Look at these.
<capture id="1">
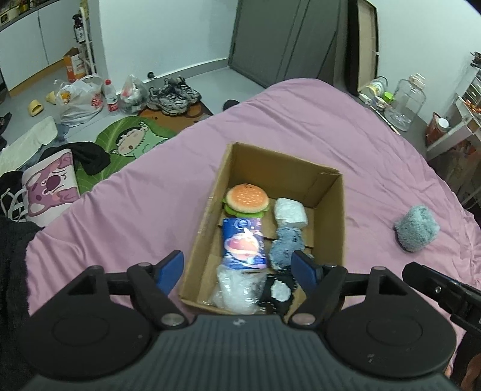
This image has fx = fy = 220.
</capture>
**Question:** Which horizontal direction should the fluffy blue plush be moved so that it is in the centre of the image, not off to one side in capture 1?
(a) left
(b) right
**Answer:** a

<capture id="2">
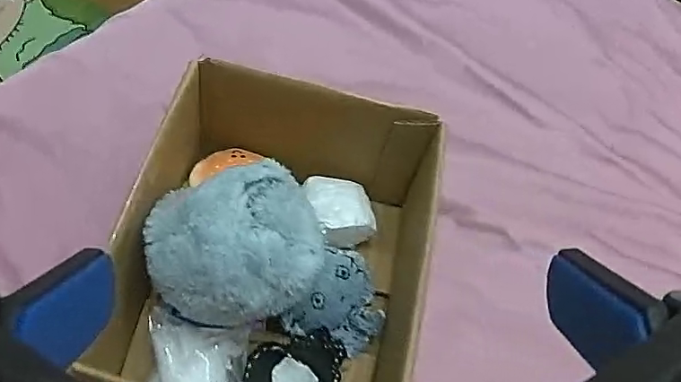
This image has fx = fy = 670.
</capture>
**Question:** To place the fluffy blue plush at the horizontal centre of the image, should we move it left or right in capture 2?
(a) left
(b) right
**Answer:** b

